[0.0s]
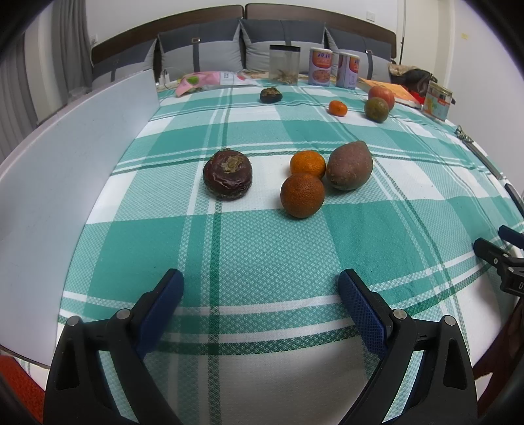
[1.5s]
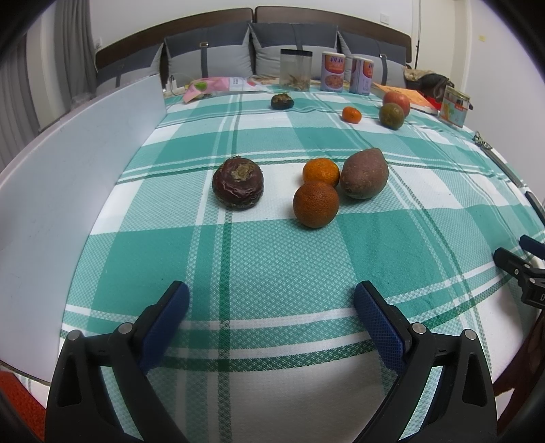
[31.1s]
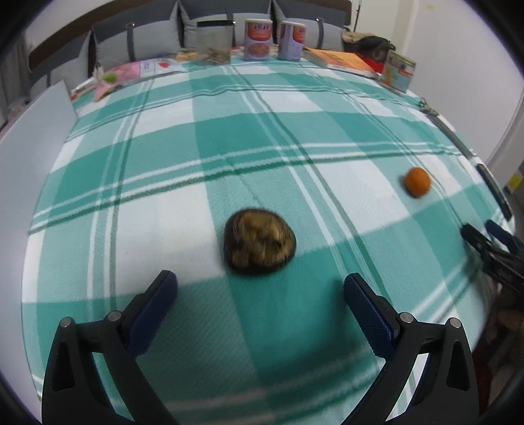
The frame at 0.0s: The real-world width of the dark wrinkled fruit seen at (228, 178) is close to 40 millimeters.
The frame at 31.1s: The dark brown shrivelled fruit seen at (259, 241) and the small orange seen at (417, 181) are 169 millimeters apart.
